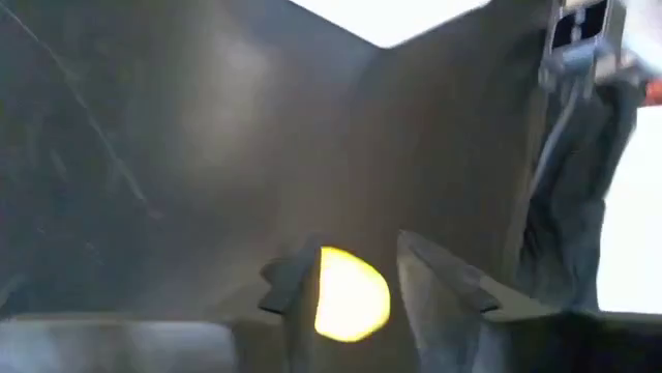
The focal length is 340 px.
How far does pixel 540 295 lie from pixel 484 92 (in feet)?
0.69

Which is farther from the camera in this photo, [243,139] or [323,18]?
[323,18]

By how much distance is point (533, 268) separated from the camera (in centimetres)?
33.0

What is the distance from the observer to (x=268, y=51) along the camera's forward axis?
0.753ft

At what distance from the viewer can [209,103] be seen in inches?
8.42

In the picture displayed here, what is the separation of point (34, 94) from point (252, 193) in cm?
12.8

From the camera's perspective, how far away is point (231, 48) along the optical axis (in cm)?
22.0

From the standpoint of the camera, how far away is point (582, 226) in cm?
35.2

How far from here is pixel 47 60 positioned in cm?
18.2

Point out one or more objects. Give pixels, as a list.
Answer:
- lemon [352,296]

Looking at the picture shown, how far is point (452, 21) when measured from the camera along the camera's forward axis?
0.29m

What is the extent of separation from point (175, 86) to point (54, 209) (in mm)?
96

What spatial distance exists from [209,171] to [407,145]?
0.15 metres

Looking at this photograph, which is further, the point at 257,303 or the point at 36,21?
the point at 36,21

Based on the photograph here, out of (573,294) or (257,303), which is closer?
(257,303)

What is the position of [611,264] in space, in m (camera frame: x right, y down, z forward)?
(0.311, 0.084, 0.370)

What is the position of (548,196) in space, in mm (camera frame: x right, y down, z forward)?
(217, 7, 335)

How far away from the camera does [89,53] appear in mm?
189
